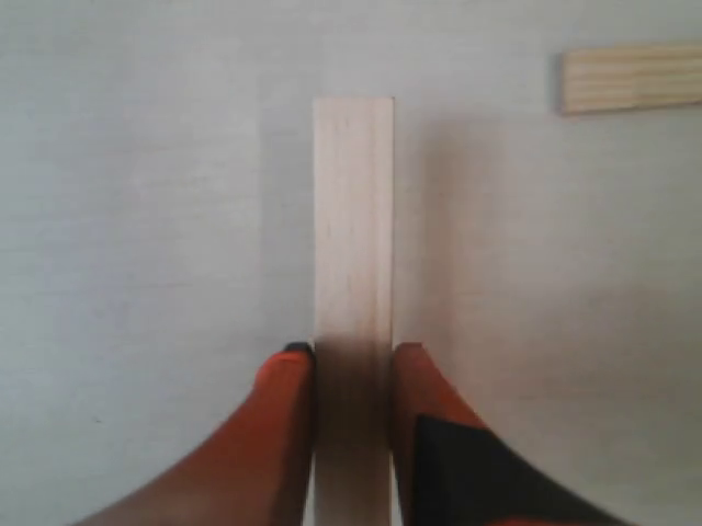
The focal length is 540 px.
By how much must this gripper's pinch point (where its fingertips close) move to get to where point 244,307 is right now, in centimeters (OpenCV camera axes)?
(-3.1, -1.2, 3.3)

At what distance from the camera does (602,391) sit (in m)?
0.164

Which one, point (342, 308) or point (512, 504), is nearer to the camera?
point (512, 504)

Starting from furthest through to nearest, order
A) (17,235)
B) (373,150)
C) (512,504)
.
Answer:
1. (17,235)
2. (373,150)
3. (512,504)

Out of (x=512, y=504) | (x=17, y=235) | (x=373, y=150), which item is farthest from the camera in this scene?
(x=17, y=235)

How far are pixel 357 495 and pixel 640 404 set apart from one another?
0.105 metres

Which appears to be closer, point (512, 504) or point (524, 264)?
point (512, 504)

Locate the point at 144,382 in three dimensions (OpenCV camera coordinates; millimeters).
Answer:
(-57, 40, 151)

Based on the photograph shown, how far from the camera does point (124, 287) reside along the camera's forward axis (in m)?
0.149

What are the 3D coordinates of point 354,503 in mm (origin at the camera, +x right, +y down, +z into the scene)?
(1, 53, 108)

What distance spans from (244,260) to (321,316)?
51mm

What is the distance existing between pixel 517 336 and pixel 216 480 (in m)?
0.114

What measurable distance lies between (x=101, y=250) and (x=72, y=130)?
0.107 feet

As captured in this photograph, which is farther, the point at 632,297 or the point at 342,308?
the point at 632,297

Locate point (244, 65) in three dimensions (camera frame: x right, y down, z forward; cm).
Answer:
(-2.9, -4.7, 14.8)

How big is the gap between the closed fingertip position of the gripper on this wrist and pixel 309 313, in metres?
0.038

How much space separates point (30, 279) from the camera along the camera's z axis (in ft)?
0.480

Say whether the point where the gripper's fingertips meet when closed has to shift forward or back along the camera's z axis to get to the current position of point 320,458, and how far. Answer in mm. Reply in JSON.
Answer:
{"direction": "back", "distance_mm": 46}

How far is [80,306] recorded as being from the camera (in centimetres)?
14.8

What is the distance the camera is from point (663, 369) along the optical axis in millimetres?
166

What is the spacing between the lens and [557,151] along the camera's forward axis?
0.158 m

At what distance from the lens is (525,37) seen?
154 mm

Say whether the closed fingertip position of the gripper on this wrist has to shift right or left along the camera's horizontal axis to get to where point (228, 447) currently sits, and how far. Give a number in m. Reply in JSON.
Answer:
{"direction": "left", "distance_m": 0.018}

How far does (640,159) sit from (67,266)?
0.541 ft

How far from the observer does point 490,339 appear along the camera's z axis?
16.0 centimetres

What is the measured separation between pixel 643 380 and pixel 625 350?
0.037 feet

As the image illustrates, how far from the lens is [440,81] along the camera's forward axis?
0.153m
